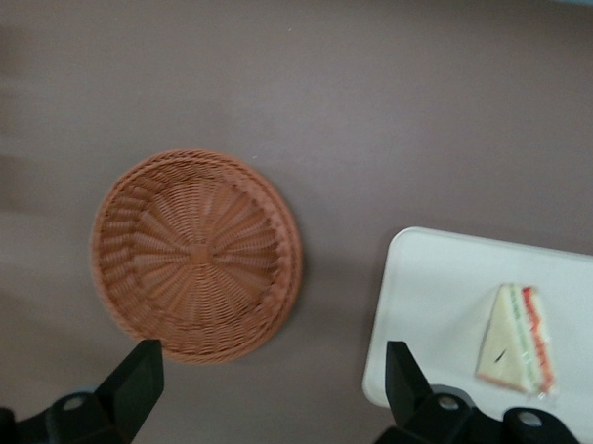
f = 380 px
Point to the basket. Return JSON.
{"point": [196, 253]}

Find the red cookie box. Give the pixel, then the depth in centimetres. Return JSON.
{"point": null, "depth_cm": null}

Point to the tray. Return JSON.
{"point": [430, 307]}

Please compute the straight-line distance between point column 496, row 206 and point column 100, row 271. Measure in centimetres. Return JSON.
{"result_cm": 55.8}

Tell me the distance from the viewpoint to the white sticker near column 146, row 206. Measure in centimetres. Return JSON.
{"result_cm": null}

